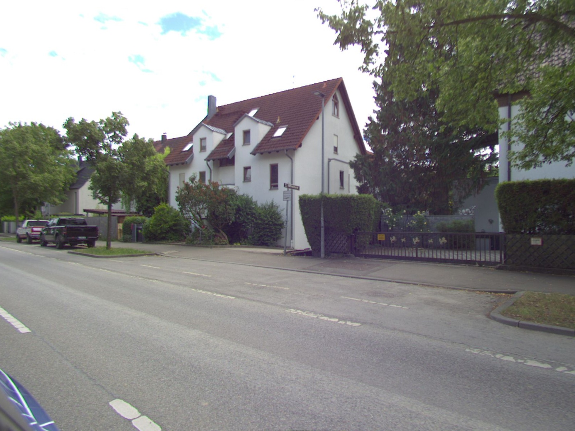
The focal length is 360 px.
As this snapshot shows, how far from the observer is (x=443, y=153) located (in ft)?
58.0

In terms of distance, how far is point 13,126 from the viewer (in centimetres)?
4859

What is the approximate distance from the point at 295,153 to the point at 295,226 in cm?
439

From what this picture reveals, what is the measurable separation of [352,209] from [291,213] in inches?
369

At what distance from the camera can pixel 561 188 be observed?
27.9ft

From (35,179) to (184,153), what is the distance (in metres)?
15.5

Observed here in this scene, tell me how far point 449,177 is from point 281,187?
9803 mm

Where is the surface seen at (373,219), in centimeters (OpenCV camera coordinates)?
(336, 17, 1382)

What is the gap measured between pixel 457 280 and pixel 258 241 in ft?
45.2

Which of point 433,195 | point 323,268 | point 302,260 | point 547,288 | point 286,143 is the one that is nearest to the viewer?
point 547,288

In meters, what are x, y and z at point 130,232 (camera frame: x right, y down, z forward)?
(-11.28, 1.17, 26.26)

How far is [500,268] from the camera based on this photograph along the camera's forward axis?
9.53 metres

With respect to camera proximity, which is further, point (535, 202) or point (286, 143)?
point (286, 143)

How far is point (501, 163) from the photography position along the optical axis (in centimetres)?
1386

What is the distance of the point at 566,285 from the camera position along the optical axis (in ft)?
24.5

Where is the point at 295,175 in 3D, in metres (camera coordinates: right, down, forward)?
(0.51, -2.41, 22.03)

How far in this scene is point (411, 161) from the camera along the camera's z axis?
1999 centimetres

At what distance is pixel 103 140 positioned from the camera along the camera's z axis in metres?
18.7

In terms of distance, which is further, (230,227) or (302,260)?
(230,227)

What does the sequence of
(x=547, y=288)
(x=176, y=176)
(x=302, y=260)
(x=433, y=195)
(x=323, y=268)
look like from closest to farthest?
(x=547, y=288), (x=323, y=268), (x=302, y=260), (x=433, y=195), (x=176, y=176)

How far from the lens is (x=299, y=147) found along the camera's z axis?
21.8 m

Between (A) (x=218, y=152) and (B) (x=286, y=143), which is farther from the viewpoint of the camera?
(A) (x=218, y=152)

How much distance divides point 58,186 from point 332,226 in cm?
3334
